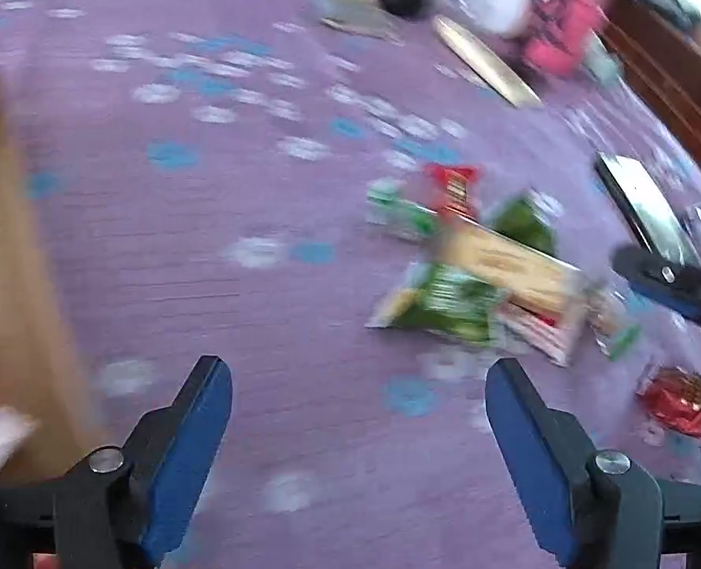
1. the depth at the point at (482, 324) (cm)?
approx. 23.1 cm
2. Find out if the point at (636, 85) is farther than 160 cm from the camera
no
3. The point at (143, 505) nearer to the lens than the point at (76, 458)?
yes
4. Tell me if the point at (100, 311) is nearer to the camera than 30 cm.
yes
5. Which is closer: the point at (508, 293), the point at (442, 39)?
the point at (508, 293)
